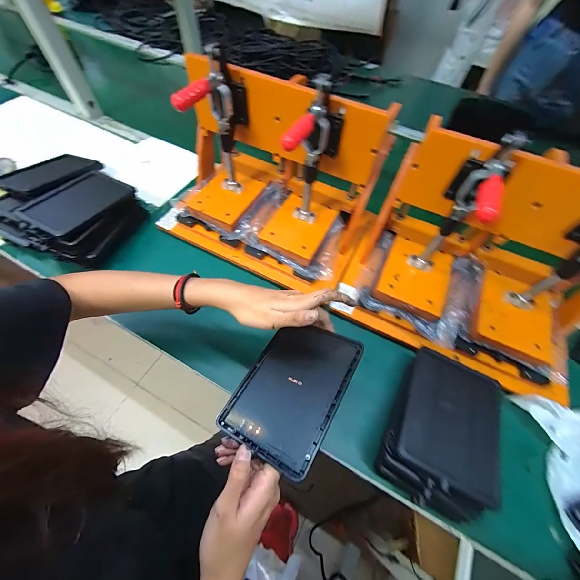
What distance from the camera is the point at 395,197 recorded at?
42.4 centimetres

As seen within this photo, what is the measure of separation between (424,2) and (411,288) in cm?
169.4

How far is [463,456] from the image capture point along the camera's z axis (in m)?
0.317

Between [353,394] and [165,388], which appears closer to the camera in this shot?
[353,394]

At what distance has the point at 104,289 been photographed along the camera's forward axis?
331 mm

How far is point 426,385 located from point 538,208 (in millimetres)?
275

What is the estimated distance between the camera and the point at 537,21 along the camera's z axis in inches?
33.89

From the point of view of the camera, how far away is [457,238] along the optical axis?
48.5cm

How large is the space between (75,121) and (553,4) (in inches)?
58.87

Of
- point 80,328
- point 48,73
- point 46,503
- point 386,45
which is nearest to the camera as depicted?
point 46,503

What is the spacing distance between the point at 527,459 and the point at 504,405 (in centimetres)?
7.3

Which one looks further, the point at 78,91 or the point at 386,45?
the point at 386,45

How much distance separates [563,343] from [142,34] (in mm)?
1681

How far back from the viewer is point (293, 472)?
0.833 ft

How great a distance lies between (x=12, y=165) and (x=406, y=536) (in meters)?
1.431

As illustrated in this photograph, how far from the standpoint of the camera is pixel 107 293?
0.334m

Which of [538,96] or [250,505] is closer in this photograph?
[250,505]

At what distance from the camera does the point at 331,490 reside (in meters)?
0.937

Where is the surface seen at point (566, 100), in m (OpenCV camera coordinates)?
(0.917, -0.628, 0.881)

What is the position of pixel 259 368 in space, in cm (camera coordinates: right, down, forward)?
(-3.9, 10.1, 34.1)

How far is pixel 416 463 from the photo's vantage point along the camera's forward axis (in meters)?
0.308

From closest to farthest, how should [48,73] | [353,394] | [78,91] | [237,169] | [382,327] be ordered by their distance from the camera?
1. [353,394]
2. [382,327]
3. [237,169]
4. [78,91]
5. [48,73]

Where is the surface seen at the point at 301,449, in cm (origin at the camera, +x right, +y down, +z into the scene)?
(1.2, 15.9, 26.5)
